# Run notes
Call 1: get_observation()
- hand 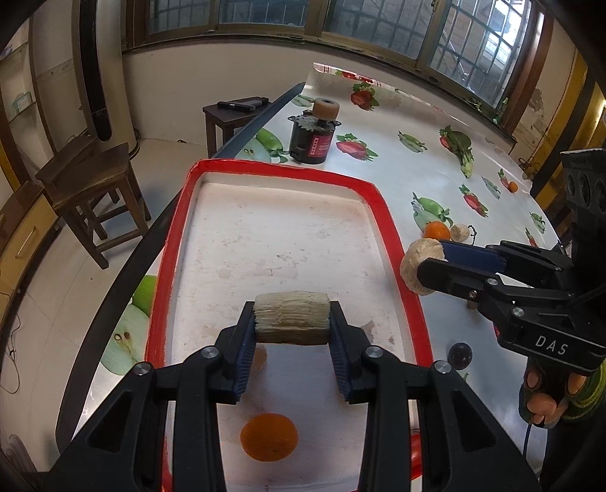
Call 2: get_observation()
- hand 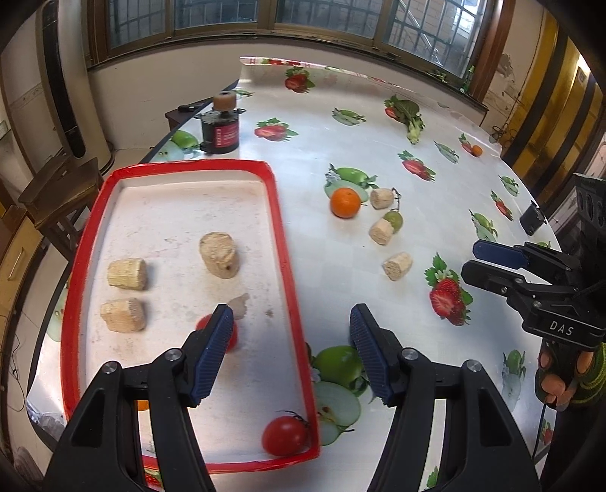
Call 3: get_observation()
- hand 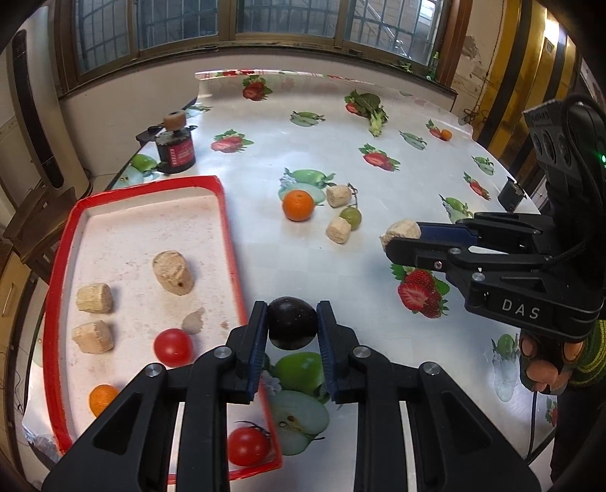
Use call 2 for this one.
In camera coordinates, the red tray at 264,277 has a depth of 0.21m.
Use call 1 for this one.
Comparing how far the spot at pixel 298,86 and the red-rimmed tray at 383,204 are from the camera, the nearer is the red-rimmed tray at 383,204.
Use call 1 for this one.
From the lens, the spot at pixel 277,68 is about 1.05m away.
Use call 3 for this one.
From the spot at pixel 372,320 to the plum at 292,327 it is 0.12m.
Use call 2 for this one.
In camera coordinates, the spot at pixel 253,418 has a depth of 0.14m.
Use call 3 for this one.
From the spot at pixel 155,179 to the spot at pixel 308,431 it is 0.37m.
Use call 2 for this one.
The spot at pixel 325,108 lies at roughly 0.47m from the camera.
